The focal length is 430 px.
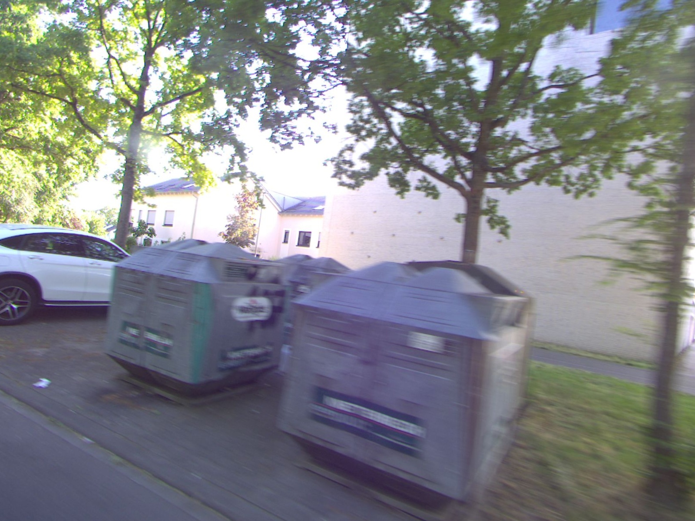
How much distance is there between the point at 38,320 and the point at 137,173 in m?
7.95

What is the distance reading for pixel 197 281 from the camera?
4.06 metres

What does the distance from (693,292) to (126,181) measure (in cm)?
1538

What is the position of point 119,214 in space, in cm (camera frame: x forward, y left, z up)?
(1444, 781, 152)

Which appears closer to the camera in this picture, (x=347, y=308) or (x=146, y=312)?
(x=347, y=308)

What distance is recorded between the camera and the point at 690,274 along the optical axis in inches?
132

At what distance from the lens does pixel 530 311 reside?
5245 mm

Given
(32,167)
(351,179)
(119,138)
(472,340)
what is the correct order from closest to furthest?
1. (472,340)
2. (351,179)
3. (119,138)
4. (32,167)

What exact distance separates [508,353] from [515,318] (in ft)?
2.23

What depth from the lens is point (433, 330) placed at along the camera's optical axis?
2.73 m

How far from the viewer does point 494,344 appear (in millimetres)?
2668

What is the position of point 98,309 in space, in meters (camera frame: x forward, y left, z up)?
(9.02, 5.37, -1.02)

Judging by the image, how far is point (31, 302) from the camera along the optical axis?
683 cm

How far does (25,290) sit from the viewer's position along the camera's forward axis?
22.1 ft

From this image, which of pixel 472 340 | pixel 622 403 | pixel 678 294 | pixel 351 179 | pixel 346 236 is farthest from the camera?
pixel 346 236

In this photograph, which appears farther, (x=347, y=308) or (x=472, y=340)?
(x=347, y=308)

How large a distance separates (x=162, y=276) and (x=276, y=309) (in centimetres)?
133

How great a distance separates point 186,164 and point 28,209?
131 feet

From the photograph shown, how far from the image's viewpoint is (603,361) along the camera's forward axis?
12904mm

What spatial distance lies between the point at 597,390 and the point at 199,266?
6.53m

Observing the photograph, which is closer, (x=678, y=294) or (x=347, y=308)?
(x=347, y=308)

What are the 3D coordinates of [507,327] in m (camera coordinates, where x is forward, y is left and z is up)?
(3.44, -1.27, -0.51)

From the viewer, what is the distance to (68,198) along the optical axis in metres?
59.9
